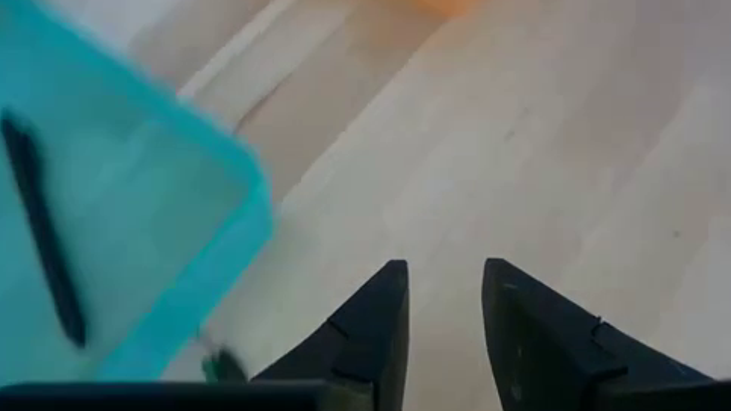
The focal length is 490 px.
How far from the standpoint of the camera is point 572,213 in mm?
256

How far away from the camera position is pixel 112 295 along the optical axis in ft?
0.86

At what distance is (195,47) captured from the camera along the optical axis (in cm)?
30.3

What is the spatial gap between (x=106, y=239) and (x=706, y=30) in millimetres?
367

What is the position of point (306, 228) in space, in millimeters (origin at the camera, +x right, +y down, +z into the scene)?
(-31, 13, 265)

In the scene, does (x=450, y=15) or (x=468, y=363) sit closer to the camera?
(x=468, y=363)

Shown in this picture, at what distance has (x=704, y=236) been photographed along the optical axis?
0.809 ft

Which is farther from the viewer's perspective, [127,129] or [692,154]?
[127,129]

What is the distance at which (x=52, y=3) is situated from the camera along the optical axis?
319 mm

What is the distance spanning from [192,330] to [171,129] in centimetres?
11.5

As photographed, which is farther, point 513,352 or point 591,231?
point 591,231

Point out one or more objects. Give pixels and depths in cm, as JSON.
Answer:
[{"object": "black pen", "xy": [44, 228], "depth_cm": 26.9}, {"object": "teal bin", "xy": [90, 213], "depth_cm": 27.6}]

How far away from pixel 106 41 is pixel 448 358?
0.902 feet

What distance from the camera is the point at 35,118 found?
296mm

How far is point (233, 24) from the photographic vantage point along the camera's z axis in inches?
12.05

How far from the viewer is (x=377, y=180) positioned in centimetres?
27.0

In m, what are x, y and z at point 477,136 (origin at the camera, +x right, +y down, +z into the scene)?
(0.063, -0.039, 0.273)
